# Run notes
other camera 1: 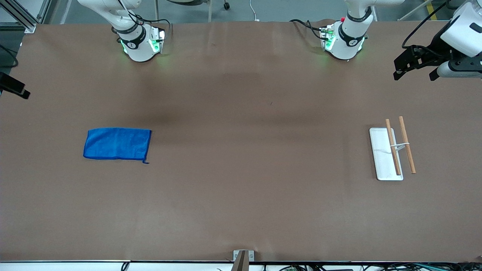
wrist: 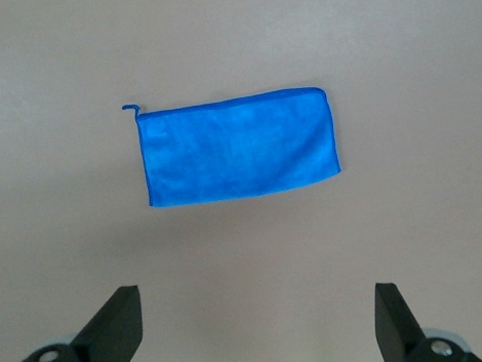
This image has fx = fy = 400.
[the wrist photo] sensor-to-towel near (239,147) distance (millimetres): 595
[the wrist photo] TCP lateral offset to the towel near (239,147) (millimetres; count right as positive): -52
